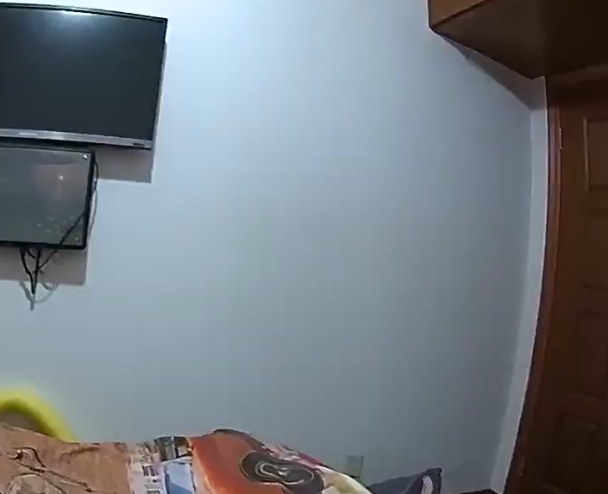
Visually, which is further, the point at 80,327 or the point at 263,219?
the point at 263,219

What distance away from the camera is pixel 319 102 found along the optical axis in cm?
185.6

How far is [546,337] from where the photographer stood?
2180 millimetres

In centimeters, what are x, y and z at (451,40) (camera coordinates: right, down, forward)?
(67.3, -92.9, 217.4)

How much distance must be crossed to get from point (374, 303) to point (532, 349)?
0.878 metres

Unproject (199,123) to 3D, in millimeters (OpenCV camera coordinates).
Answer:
(-318, -404, 1656)

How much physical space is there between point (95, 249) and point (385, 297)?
1.045 metres

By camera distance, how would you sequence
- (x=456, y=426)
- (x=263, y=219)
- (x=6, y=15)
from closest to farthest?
1. (x=6, y=15)
2. (x=263, y=219)
3. (x=456, y=426)

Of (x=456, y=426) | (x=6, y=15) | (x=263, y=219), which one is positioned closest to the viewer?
(x=6, y=15)

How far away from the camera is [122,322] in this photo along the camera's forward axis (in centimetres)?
152.6

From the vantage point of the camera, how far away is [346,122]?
190.3cm

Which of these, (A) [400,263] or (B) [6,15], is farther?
(A) [400,263]

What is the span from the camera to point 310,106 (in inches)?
72.34

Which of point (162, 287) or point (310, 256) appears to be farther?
point (310, 256)

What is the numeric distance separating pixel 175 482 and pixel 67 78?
1178 mm

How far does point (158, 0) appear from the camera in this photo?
1606 millimetres

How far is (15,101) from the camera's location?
1.334m

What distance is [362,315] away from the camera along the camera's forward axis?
1915 millimetres

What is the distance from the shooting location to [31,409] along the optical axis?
1371 mm

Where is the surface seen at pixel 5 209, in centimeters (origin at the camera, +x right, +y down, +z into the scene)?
(-81.5, -13.7, 131.3)

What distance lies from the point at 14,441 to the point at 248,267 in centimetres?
104.9

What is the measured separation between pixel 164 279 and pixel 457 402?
134.8 centimetres

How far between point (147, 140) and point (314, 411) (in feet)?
3.536
